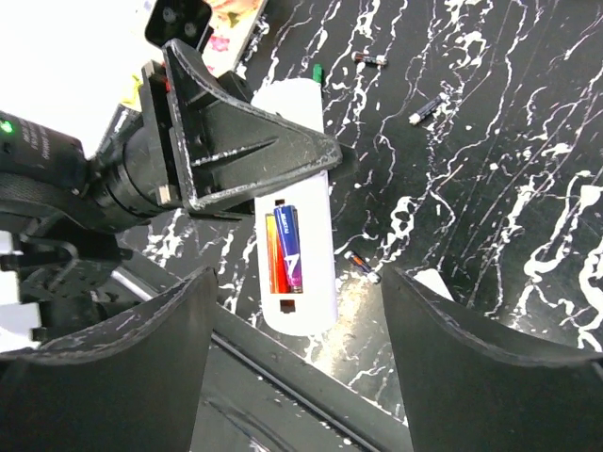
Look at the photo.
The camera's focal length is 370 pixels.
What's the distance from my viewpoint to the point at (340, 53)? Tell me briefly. The distance between the lens and the point at (340, 53) is 456 mm.
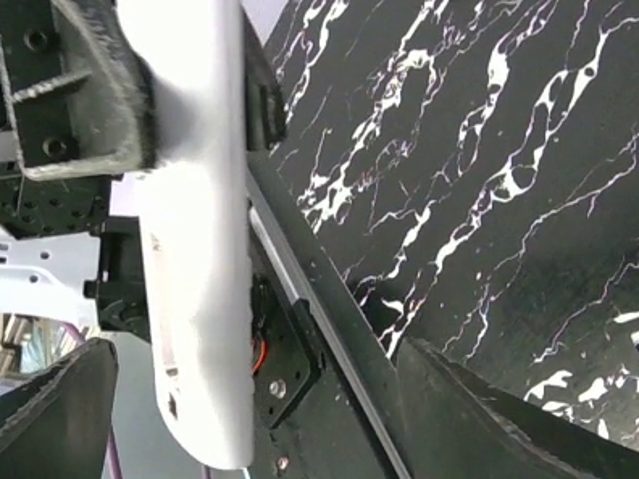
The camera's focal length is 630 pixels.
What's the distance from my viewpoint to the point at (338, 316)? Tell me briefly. The distance between the lens and the point at (338, 316) is 462 mm.
